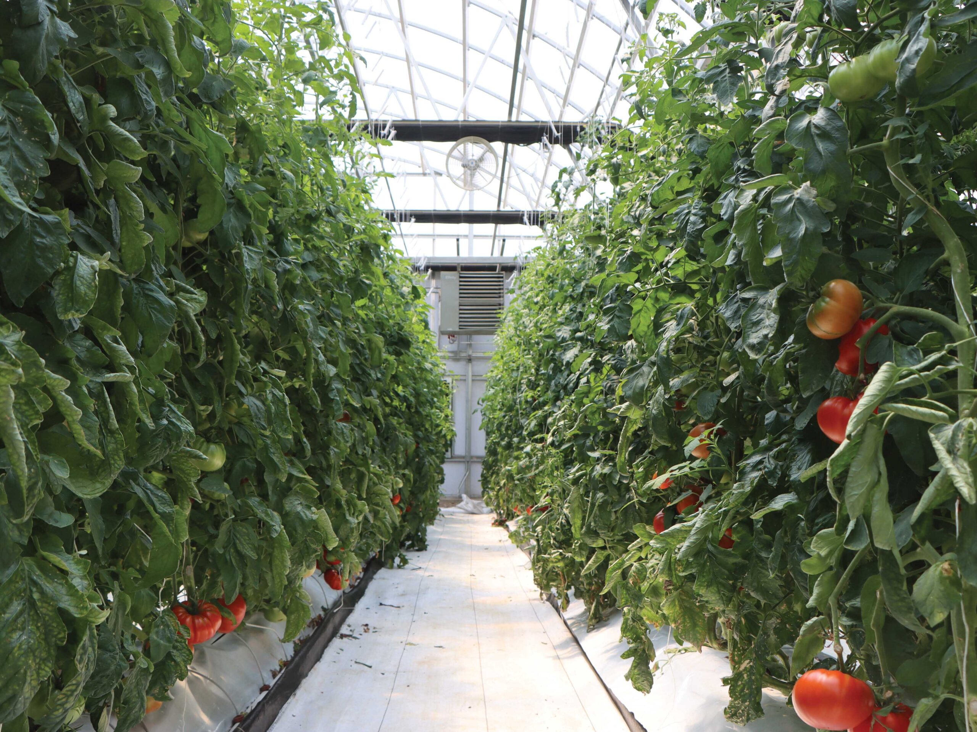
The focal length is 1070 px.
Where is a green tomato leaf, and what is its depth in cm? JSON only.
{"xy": [799, 229], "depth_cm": 119.2}
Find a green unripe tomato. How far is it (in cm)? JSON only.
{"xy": [889, 63], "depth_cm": 113.5}
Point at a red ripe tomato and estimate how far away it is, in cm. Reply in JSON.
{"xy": [836, 416], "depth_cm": 121.2}
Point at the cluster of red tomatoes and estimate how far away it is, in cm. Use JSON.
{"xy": [850, 357], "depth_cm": 125.2}
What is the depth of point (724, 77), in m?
1.486
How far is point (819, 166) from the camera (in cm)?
119.5
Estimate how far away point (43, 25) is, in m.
1.070
